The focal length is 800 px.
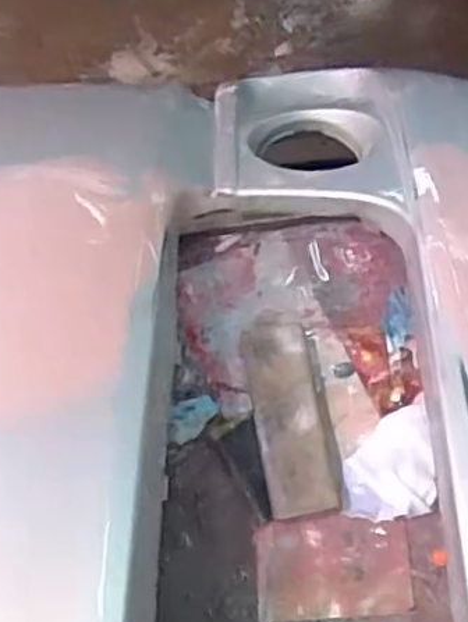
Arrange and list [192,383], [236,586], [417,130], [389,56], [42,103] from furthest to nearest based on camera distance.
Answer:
[389,56], [42,103], [417,130], [192,383], [236,586]

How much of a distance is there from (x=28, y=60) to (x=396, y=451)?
1.419m

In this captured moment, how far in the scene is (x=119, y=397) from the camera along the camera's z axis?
0.520 meters

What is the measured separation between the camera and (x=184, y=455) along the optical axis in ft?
1.882

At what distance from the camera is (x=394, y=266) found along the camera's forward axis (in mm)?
619

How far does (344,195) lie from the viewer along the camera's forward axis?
60.6 centimetres

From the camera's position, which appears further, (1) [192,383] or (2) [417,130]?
(2) [417,130]

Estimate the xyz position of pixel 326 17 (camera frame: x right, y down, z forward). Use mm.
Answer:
(188, -591, 1653)

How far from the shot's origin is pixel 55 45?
1.652 m

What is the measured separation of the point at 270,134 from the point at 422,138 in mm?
139

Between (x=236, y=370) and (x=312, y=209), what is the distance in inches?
5.47

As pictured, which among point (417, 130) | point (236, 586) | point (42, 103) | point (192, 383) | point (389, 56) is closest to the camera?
point (236, 586)

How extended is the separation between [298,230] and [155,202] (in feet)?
0.388

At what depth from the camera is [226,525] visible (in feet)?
1.820

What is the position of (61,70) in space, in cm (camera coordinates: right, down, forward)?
(-35.5, -49.7, 172.0)

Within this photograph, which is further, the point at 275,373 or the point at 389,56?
the point at 389,56

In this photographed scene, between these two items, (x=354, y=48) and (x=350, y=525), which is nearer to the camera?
(x=350, y=525)

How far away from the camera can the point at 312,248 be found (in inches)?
24.92

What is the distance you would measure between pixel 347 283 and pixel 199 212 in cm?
12.9

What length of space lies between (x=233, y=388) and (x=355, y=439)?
0.321 feet

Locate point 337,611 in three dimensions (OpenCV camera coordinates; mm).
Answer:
(69, 202, 525)

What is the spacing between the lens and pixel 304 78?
796mm

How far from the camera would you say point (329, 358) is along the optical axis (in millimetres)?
598
